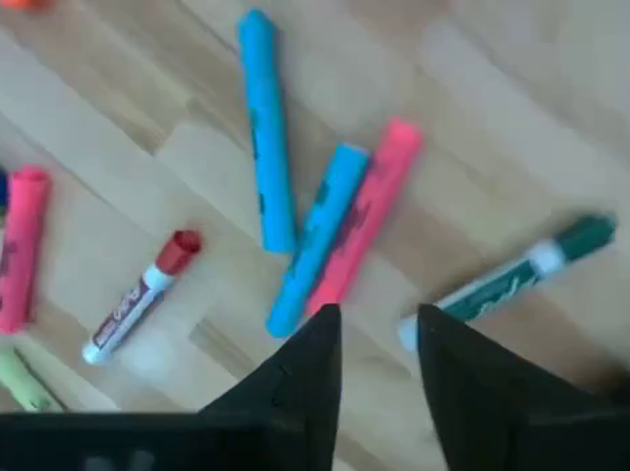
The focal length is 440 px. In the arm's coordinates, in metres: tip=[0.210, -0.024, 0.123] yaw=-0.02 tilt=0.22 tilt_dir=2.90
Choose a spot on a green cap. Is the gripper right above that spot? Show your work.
Green cap: at (587, 235)
Where the gripper would land: (411, 204)
Offset right in the image: about 0.085 m
Offset up in the image: about -0.008 m
Image right, in the arm's axes = (cos(yaw), sin(yaw)) = (cos(-0.02), sin(-0.02)) = (1.000, -0.020)
Image up, in the arm's axes = (-sin(yaw), cos(yaw)) = (0.020, 1.000)
Move = offset right * image right + offset up * image up = 0.085 * (1.000, -0.020) + (-0.008) * (0.020, 1.000) = (0.085, -0.010) m
Goal = tip + move = (0.210, -0.024) + (0.085, -0.010) = (0.295, -0.034) m
Length of the move = sqrt(0.085^2 + (-0.010)^2) = 0.086 m
Lined up (within 0.02 m)? 0.086 >= 0.02, so no
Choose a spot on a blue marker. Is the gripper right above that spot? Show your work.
Blue marker: at (343, 176)
Where the gripper would land: (411, 204)
Offset right in the image: about -0.034 m
Offset up in the image: about 0.016 m
Image right, in the arm's axes = (cos(yaw), sin(yaw)) = (cos(-0.02), sin(-0.02)) = (1.000, -0.020)
Image up, in the arm's axes = (-sin(yaw), cos(yaw)) = (0.020, 1.000)
Move = offset right * image right + offset up * image up = -0.034 * (1.000, -0.020) + 0.016 * (0.020, 1.000) = (-0.034, 0.017) m
Goal = tip + move = (0.210, -0.024) + (-0.034, 0.017) = (0.176, -0.007) m
Length of the move = sqrt((-0.034)^2 + 0.017^2) = 0.038 m
Lined up (within 0.02 m)? 0.038 >= 0.02, so no
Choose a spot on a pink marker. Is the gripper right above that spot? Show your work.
Pink marker: at (399, 146)
Where the gripper would land: (411, 204)
Offset right in the image: about -0.007 m
Offset up in the image: about 0.031 m
Image right, in the arm's axes = (cos(yaw), sin(yaw)) = (cos(-0.02), sin(-0.02)) = (1.000, -0.020)
Image up, in the arm's axes = (-sin(yaw), cos(yaw)) = (0.020, 1.000)
Move = offset right * image right + offset up * image up = -0.007 * (1.000, -0.020) + 0.031 * (0.020, 1.000) = (-0.006, 0.031) m
Goal = tip + move = (0.210, -0.024) + (-0.006, 0.031) = (0.204, 0.007) m
Length of the move = sqrt((-0.006)^2 + 0.031^2) = 0.032 m
Lined up (within 0.02 m)? 0.032 >= 0.02, so no
